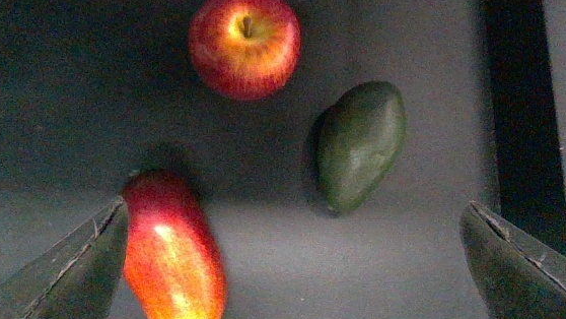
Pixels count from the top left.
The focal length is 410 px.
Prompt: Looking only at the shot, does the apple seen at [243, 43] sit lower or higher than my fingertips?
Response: higher

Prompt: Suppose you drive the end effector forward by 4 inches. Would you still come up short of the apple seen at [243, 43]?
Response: yes

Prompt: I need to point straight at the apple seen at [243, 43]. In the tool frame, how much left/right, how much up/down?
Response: 0.8 inches left, then 0.9 inches down

